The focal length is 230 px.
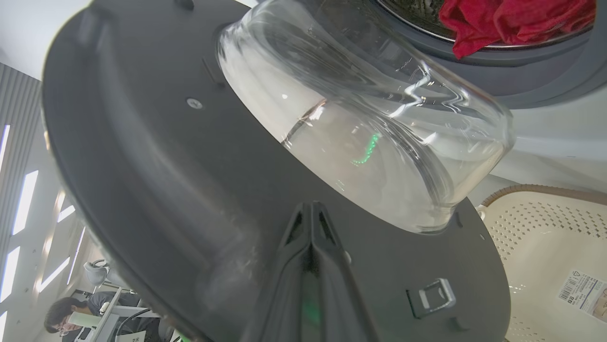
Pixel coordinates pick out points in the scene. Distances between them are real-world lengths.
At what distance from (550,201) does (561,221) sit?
0.05 meters

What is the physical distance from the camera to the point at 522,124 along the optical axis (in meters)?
0.29

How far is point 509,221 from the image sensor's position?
393mm

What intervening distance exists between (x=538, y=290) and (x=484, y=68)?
404 millimetres

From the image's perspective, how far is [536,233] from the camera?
1.327 feet

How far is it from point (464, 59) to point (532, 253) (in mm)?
375

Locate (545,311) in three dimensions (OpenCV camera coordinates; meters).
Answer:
(0.418, 0.243, 0.380)

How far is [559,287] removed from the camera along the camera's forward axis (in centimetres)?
37.8

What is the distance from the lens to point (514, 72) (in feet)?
0.96

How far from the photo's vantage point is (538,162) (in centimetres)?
32.2

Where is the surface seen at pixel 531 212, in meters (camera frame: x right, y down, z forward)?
(0.380, 0.068, 0.375)

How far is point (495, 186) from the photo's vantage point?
55.7cm

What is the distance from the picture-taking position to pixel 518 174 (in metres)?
0.43

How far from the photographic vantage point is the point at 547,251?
40.8cm

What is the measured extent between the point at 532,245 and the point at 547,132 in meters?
0.26

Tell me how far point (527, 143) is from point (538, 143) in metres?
0.01

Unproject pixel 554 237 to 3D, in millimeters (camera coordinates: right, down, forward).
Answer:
(447, 118, 396)

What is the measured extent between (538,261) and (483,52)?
0.39 metres
